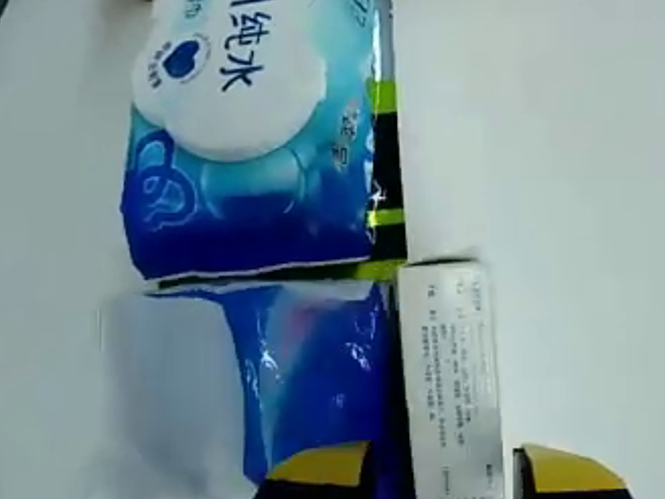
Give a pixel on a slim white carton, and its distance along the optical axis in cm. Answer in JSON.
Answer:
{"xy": [451, 426], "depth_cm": 10.9}

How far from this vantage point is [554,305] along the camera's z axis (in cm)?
16.9

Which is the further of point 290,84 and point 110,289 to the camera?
point 110,289

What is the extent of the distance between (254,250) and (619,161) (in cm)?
17.6

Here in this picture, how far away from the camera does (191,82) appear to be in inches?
5.14

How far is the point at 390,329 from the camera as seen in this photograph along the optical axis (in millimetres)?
130

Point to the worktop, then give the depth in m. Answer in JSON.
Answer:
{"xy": [625, 132], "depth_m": 0.176}

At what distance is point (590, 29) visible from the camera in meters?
0.19

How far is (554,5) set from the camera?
192 millimetres

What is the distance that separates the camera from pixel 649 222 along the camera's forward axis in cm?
16.8

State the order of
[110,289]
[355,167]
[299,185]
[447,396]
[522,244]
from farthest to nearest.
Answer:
[110,289]
[522,244]
[355,167]
[299,185]
[447,396]

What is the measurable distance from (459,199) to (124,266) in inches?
6.49

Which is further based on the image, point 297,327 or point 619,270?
point 619,270

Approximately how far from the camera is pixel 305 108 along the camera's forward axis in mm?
127

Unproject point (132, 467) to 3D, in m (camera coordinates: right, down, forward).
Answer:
(-0.109, 0.107, 0.182)

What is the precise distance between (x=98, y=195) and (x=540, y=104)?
23.4 centimetres

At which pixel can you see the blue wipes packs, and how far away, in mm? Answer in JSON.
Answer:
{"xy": [256, 112], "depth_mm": 126}

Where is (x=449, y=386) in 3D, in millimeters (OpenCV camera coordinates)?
(31, 38, 111)

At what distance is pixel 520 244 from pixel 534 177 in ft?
0.11

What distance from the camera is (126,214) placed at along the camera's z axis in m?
0.14
